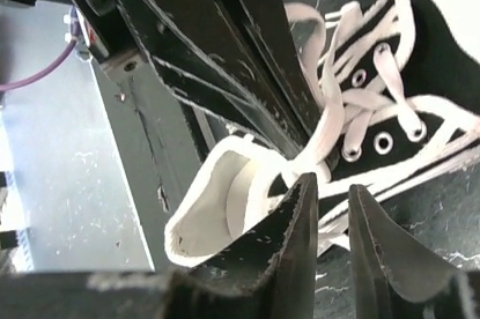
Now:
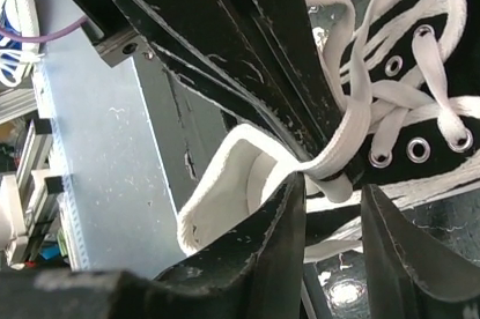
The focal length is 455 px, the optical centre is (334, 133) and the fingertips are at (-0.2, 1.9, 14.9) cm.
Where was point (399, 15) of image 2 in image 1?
[361, 38]
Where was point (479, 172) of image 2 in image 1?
[433, 157]
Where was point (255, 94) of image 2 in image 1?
[247, 88]
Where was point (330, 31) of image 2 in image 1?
[308, 44]
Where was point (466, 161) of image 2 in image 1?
[422, 148]
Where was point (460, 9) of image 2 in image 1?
[411, 29]
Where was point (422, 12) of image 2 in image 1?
[380, 34]
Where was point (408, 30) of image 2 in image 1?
[369, 49]
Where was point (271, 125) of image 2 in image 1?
[256, 124]
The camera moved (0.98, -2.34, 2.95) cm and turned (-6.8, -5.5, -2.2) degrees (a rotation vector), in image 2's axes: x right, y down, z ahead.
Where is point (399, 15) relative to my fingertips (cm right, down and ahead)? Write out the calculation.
In image 1: (361, 38)
Lens distortion: small
With the camera's turn undone = (361, 38) rotated by (6.8, 5.5, 2.2) degrees = (412, -19)
Shift in y = -19 - 15 = -34 px
Pixels from centre = -19 - 133 = -152 px
Depth = (focal length × move down - pixels from centre × move ahead) / shift = (455 × (-2.34) - (-152) × 2.95) / (-34) = (-1064.7 - (-448.4)) / (-34) = -616.3 / (-34) = 18.1 cm
Right of the camera = (x - centre x) × depth / focal length = (399 - 334) × 18.1 / 455 = 2.6 cm
Down from the camera = (y - centre y) × depth / focal length = (15 - 133) × 18.1 / 455 = -4.7 cm
From the fingertips = (right, down, depth) - fingertips = (2.6, -4.7, 18.1) - (-0.2, 1.9, 14.9) = (2.8, -6.6, 3.2) cm
Between the fingers? no
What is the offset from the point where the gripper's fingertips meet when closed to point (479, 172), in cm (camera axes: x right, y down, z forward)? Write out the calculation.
In image 1: (433, 157)
Lens distortion: small
With the camera's turn undone = (433, 157) rotated by (6.8, 5.5, 2.2) degrees = (480, 108)
Shift in y = 108 - 172 = -64 px
Pixels from centre = 108 - 133 = -25 px
Depth = (focal length × move down - pixels from centre × move ahead) / shift = (455 × (-2.34) - (-25) × 2.95) / (-64) = (-1064.7 - (-73.75)) / (-64) = -990.95 / (-64) = 15.5 cm
Right of the camera = (x - centre x) × depth / focal length = (479 - 334) × 15.5 / 455 = 4.9 cm
Down from the camera = (y - centre y) × depth / focal length = (172 - 133) × 15.5 / 455 = 1.3 cm
From the fingertips = (right, down, depth) - fingertips = (4.9, 1.3, 15.5) - (-0.2, 1.9, 14.9) = (5.1, -0.6, 0.6) cm
Between the fingers? no
